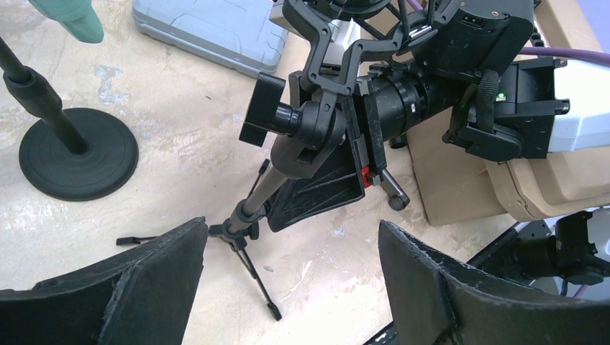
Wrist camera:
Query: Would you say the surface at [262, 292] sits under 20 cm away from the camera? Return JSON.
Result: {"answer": false}
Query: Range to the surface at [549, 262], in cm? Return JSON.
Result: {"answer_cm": 46.1}
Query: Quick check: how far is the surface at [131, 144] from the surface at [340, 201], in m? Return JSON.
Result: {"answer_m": 0.268}
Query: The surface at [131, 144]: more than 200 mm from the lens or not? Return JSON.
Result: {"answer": true}
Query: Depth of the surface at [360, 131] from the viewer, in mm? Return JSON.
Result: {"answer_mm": 230}
